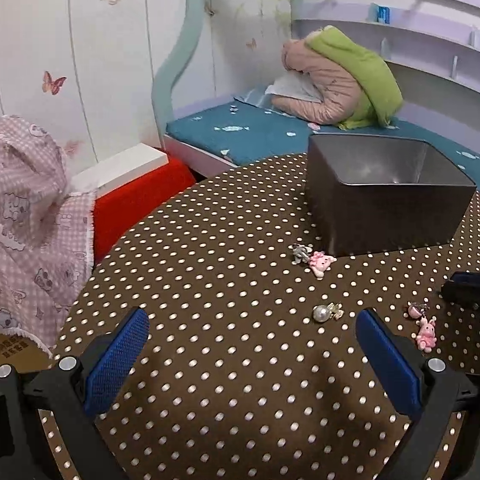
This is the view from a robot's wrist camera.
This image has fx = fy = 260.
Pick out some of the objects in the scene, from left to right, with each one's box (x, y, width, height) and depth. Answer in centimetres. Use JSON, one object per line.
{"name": "white flat box", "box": [71, 143, 97, 53], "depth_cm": 101.7}
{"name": "red cloth", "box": [94, 158, 102, 105], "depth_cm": 100.0}
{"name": "pink quilt", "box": [272, 40, 91, 85], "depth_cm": 106.9}
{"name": "green blanket", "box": [305, 26, 98, 103], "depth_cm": 107.0}
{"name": "dark metal box", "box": [306, 134, 170, 123], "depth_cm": 16.2}
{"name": "pink animal earring", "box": [308, 252, 28, 28], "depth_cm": 19.2}
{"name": "pink animal earring", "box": [415, 316, 21, 37], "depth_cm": 13.7}

